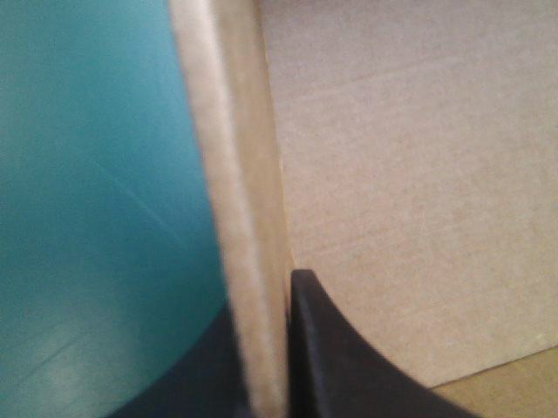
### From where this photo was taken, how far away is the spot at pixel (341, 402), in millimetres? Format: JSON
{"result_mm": 61}

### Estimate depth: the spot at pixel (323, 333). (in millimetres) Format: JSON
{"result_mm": 83}

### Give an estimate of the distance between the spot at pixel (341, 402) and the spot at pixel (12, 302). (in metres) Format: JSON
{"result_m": 0.263}

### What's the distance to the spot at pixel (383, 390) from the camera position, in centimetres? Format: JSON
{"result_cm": 6.4}

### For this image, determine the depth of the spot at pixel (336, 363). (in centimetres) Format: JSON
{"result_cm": 7.3}

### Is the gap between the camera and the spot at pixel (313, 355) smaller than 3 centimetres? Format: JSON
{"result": false}

